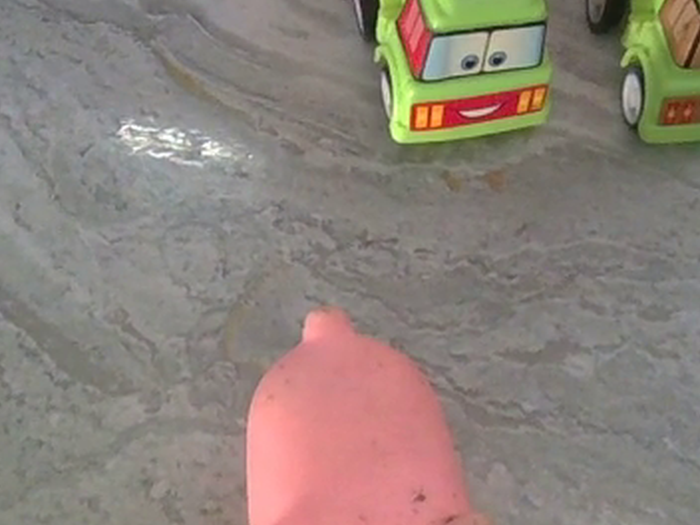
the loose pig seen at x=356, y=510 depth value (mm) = 98
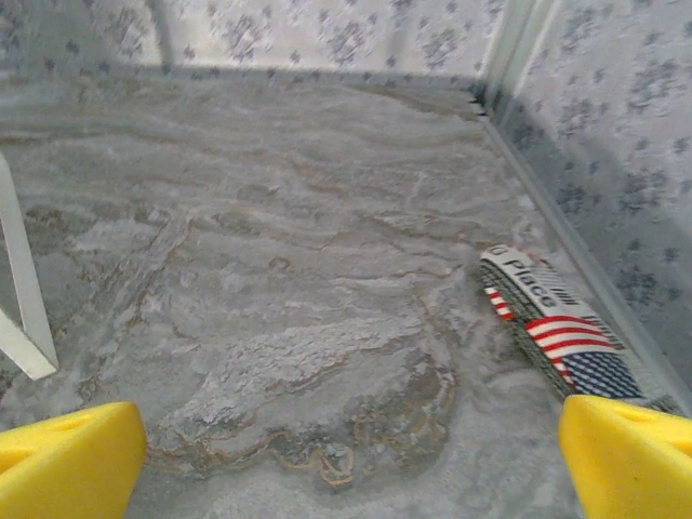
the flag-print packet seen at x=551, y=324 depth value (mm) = 250
